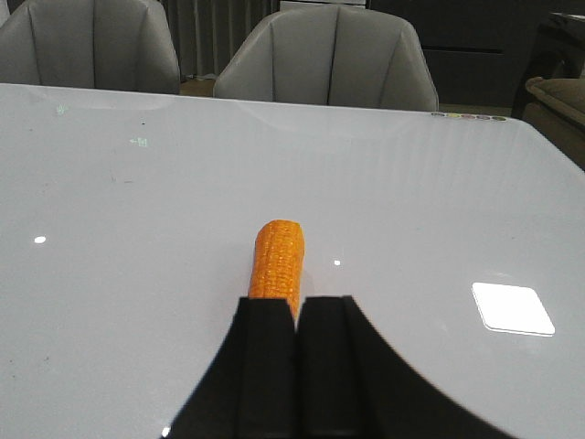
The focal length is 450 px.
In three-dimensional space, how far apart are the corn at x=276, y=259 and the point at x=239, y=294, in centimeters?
5.5cm
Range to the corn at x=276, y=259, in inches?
13.8in
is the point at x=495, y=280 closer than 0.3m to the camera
nope
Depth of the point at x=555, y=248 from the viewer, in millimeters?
467mm
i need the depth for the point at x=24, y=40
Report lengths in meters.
1.117m
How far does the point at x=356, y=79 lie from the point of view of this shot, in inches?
39.6in
